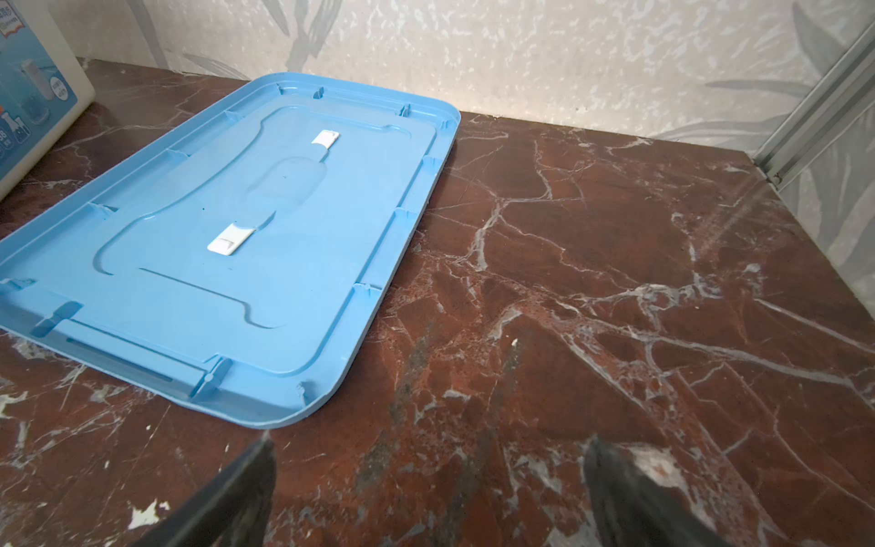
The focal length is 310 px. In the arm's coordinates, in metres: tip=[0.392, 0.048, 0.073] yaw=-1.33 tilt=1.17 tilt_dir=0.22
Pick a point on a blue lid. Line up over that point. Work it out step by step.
Blue lid: pixel (205, 276)
Going straight down, the gripper lands at: (418, 488)
Error right in the picture ≈ -0.142 m
Error up in the picture ≈ 0.112 m
Picture right, in the arm's axes = (cos(yaw), sin(yaw)) = (cos(-1.33), sin(-1.33)) = (0.238, -0.971)
Picture up, in the arm's axes = (-sin(yaw), cos(yaw)) = (0.971, 0.238)
Move = error right × picture right + error up × picture up = -0.142 × (0.238, -0.971) + 0.112 × (0.971, 0.238) = (0.075, 0.165) m
Target = tip + move = (0.392, 0.048) + (0.075, 0.165) = (0.467, 0.213) m
Distance to move = √(0.075² + 0.165²) = 0.181 m
Already lined up (within 0.02 m)? 0.181 ≥ 0.02, so no
